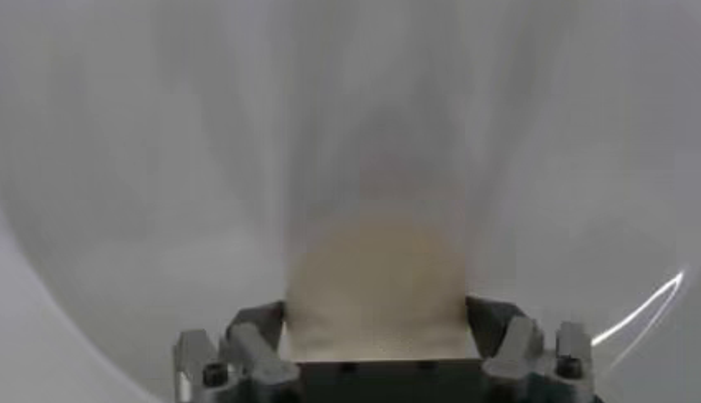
i need the depth for the spot at (81, 210)
(Unit: mm) Reply in plain English.
Answer: About 220 millimeters.
The spot at (81, 210) is how far from the spot at (680, 342)? (Unit: mm) Reply in plain English.
Answer: I'd say 290 millimeters.
Please tell me the depth of the spot at (485, 241) as seen from the camera. (Unit: mm) Reply in plain English.
Answer: Its depth is about 249 millimeters.
which is deeper the spot at (127, 45) or the spot at (680, 342)
Reply in plain English.
Answer: The spot at (680, 342) is further.
Let me know the depth of the spot at (609, 199). (Unit: mm) Reply in plain English.
Answer: Somewhere near 248 millimeters.
